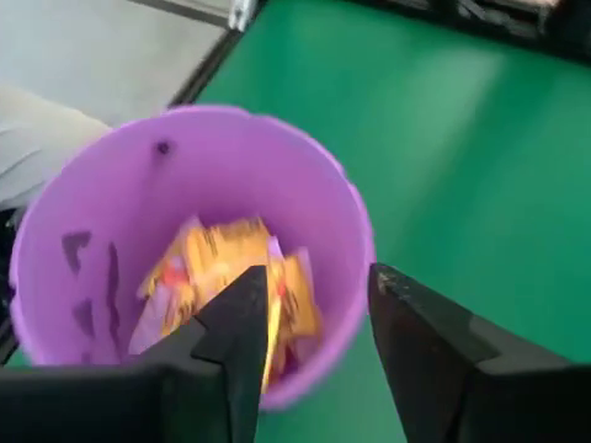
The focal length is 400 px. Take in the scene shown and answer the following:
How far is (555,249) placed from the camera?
354mm

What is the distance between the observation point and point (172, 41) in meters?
1.540

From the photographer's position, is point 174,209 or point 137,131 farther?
point 174,209

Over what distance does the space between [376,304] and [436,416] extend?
1.21 inches

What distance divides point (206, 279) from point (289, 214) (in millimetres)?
71

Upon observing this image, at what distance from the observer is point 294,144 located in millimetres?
233

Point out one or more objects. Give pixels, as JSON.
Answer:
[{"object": "yellow candy packets", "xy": [223, 286]}]

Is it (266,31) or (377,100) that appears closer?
(377,100)

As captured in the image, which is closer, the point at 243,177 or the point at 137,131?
the point at 137,131

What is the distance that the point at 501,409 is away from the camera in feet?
0.174

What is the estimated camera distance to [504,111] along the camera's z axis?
0.426 m

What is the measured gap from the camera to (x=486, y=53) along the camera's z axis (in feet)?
1.537

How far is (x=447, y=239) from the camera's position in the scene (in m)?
0.352

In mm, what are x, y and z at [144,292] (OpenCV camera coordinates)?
(-112, 52, 292)

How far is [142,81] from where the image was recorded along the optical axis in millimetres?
1426

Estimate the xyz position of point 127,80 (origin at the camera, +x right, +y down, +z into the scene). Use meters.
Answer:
(-0.616, -0.516, 1.425)

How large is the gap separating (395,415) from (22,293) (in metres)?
0.247

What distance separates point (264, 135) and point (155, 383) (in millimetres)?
213
